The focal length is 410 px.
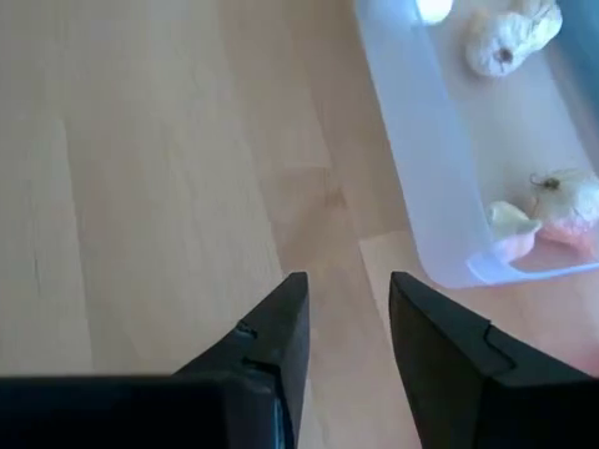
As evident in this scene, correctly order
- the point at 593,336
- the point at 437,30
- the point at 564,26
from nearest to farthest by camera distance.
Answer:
the point at 593,336
the point at 437,30
the point at 564,26

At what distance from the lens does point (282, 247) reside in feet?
0.720

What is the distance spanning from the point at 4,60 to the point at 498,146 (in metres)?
0.302

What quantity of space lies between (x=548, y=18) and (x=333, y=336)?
0.276 meters

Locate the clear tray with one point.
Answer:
(511, 139)

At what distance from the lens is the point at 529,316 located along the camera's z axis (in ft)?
0.796

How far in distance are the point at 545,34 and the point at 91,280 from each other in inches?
13.23

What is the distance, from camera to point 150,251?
0.201 m

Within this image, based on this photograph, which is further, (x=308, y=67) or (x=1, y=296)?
(x=308, y=67)

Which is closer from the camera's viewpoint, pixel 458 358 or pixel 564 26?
pixel 458 358

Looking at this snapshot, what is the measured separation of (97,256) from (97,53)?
0.390ft

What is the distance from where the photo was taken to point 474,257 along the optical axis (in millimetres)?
184

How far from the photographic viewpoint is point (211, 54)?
0.820ft

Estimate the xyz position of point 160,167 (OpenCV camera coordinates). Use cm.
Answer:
(-7.3, -3.0, 21.7)

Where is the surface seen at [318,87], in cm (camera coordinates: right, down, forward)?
(1.3, -8.8, 26.2)

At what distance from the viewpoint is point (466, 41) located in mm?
300

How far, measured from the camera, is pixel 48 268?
0.188 metres

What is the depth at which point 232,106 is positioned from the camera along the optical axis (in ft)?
0.792
